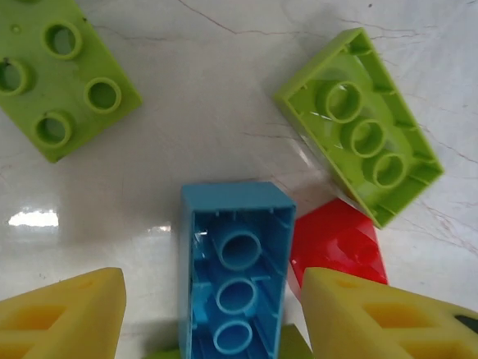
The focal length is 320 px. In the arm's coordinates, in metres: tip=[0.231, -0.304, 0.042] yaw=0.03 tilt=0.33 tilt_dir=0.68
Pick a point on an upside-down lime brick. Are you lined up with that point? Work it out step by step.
Upside-down lime brick: at (359, 125)
Where the gripper would land: (207, 271)
Offset right in the image: about 0.052 m
Offset up in the image: about 0.042 m
Image right, in the arm's axes = (cos(yaw), sin(yaw)) = (cos(0.03), sin(0.03)) = (1.000, 0.030)
Image up, in the arm's axes = (-sin(yaw), cos(yaw)) = (-0.030, 1.000)
Move = offset right * image right + offset up * image up = 0.052 * (1.000, 0.030) + 0.042 * (-0.030, 1.000) = (0.051, 0.044) m
Goal = tip + move = (0.231, -0.304) + (0.051, 0.044) = (0.282, -0.260) m
Distance to move = sqrt(0.051^2 + 0.044^2) = 0.067 m
Lined up (within 0.02 m)? 0.067 >= 0.02, so no
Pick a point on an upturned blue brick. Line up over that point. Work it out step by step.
Upturned blue brick: at (236, 280)
Where the gripper would land: (207, 271)
Offset right in the image: about 0.008 m
Offset up in the image: about -0.003 m
Image right, in the arm's axes = (cos(yaw), sin(yaw)) = (cos(0.03), sin(0.03)) = (1.000, 0.030)
Image up, in the arm's axes = (-sin(yaw), cos(yaw)) = (-0.030, 1.000)
Move = offset right * image right + offset up * image up = 0.008 * (1.000, 0.030) + (-0.003) * (-0.030, 1.000) = (0.008, -0.003) m
Goal = tip + move = (0.231, -0.304) + (0.008, -0.003) = (0.239, -0.307) m
Distance to move = sqrt(0.008^2 + (-0.003)^2) = 0.009 m
Lined up before moving (within 0.02 m)? 0.009 < 0.02, so yes
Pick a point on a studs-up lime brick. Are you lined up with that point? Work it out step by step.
Studs-up lime brick: at (39, 56)
Where the gripper would land: (207, 271)
Offset right in the image: about -0.042 m
Offset up in the image: about 0.063 m
Image right, in the arm's axes = (cos(yaw), sin(yaw)) = (cos(0.03), sin(0.03)) = (1.000, 0.030)
Image up, in the arm's axes = (-sin(yaw), cos(yaw)) = (-0.030, 1.000)
Move = offset right * image right + offset up * image up = -0.042 * (1.000, 0.030) + 0.063 * (-0.030, 1.000) = (-0.044, 0.062) m
Goal = tip + move = (0.231, -0.304) + (-0.044, 0.062) = (0.187, -0.242) m
Distance to move = sqrt((-0.044)^2 + 0.062^2) = 0.076 m
Lined up (within 0.02 m)? 0.076 >= 0.02, so no
